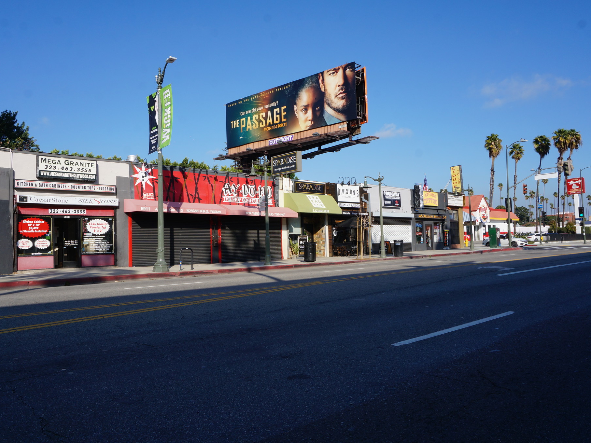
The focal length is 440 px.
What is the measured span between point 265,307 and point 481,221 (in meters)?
44.6

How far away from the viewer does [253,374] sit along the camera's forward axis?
4564 millimetres

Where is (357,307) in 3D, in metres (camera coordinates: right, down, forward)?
(1.18, 1.65, 8.54)

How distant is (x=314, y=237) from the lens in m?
30.9

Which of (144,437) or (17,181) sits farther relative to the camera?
(17,181)

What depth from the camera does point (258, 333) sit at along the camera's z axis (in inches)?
250

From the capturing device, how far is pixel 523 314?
764 centimetres

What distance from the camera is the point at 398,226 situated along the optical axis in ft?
118

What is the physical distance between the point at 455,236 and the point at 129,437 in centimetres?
4318

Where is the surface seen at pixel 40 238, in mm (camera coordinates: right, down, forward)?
(-10980, 741, 18970)

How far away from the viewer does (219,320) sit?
732 cm

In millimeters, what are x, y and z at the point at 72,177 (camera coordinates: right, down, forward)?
(-9789, -1913, 19337)

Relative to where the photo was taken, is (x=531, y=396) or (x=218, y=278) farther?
(x=218, y=278)

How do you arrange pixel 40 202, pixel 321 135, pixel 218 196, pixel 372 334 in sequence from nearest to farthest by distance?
1. pixel 372 334
2. pixel 40 202
3. pixel 218 196
4. pixel 321 135

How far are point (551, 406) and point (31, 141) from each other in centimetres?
4719

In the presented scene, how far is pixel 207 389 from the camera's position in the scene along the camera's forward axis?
4123 mm

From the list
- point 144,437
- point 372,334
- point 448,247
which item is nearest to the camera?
point 144,437

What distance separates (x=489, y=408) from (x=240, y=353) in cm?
281

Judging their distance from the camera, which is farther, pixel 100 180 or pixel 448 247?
pixel 448 247

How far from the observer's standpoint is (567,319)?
23.6 ft

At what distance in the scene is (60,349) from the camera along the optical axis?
553cm

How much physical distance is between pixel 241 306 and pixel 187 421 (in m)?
5.18

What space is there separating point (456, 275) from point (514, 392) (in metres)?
10.7
